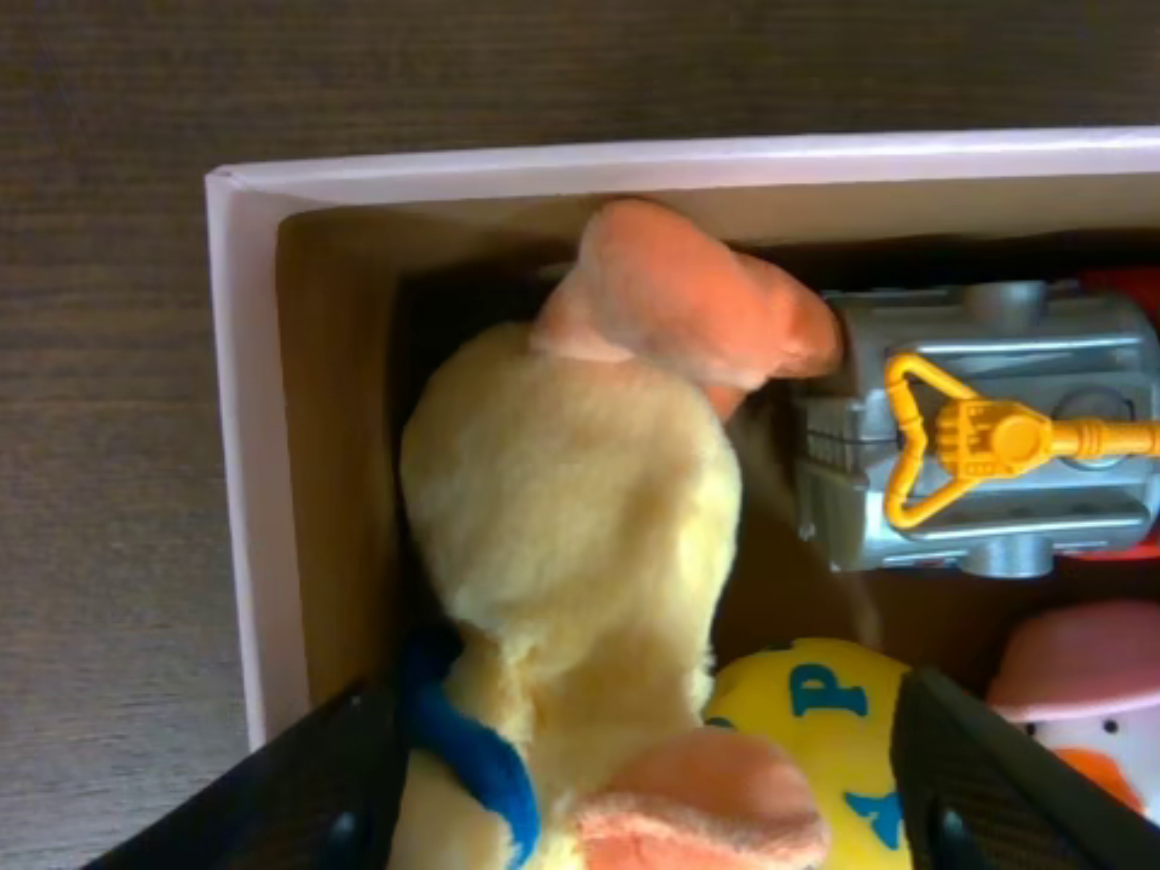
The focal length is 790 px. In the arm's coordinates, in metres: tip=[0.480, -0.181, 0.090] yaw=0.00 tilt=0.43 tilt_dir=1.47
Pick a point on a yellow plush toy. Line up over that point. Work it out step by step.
Yellow plush toy: at (569, 467)
Spot straight below the gripper: (641, 651)
Error right in the image ~ -0.011 m
Error up in the image ~ 0.029 m
Image right, in the arm's axes = (cos(yaw), sin(yaw)) = (cos(0.00), sin(0.00)) = (1.000, 0.000)
Image up, in the arm's axes = (-sin(yaw), cos(yaw)) = (0.000, 1.000)
Move = error right * image right + error up * image up = -0.011 * (1.000, 0.000) + 0.029 * (0.000, 1.000) = (-0.011, 0.029) m
Target = tip + move = (0.480, -0.181) + (-0.011, 0.029) = (0.469, -0.152) m
Distance to move = sqrt((-0.011)**2 + 0.029**2) = 0.031 m
Lined up to begin with (within 0.02 m)? 0.031 >= 0.02, so no
